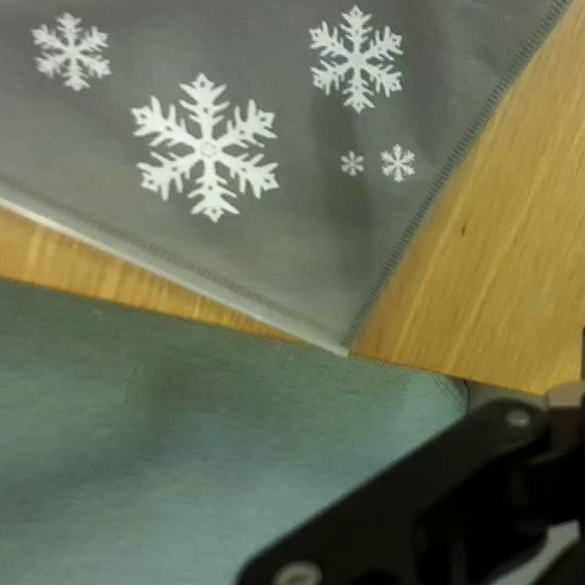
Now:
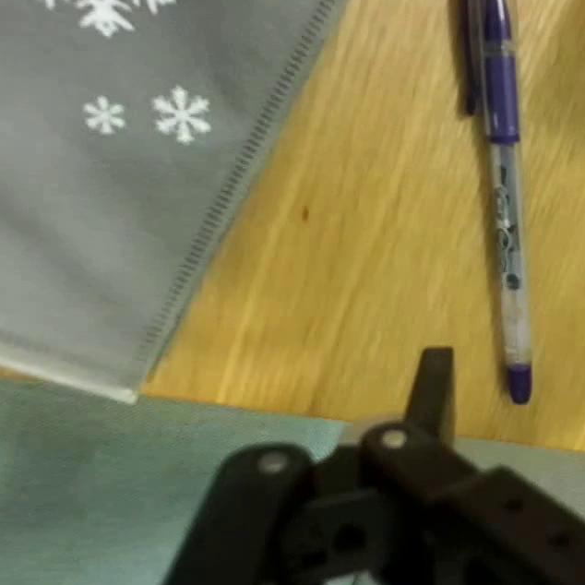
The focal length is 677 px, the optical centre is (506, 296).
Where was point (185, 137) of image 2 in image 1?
[399, 178]
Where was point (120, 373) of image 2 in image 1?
[339, 336]
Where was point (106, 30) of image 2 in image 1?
[358, 108]
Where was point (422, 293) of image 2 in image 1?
[536, 290]
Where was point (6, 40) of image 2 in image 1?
[302, 115]
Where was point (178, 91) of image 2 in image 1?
[397, 148]
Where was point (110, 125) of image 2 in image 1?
[355, 170]
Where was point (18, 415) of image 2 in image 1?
[166, 372]
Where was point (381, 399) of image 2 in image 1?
[502, 365]
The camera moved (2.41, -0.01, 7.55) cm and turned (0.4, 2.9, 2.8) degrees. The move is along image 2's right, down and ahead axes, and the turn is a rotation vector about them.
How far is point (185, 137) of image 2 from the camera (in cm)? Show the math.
Match in image 1: (399, 178)
Lens distortion: small
Corrected for the turn = (399, 178) rotated by (-0.4, -2.9, -2.8) degrees = (358, 188)
Shift in x = 358 − 185 = 173 px
Pixels from centre = 358 − 506 = -148 px
Depth = (focal length × move right − pixels from centre × move ahead) / shift = (677 × 2.41 − (-148) × 7.55) / 173 = (1631.57 − (-1117.4)) / 173 = 2748.97 / 173 = 15.9 cm
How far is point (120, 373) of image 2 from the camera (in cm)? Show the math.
Match in image 1: (339, 336)
Lens distortion: small
Corrected for the turn = (339, 336) rotated by (-0.4, -2.9, -2.8) degrees = (304, 350)
Shift in x = 304 − 120 = 184 px
Pixels from centre = 304 − 506 = -202 px
Depth = (focal length × move right − pixels from centre × move ahead) / shift = (677 × 2.41 − (-202) × 7.55) / 184 = (1631.57 − (-1525.1)) / 184 = 3156.67 / 184 = 17.2 cm
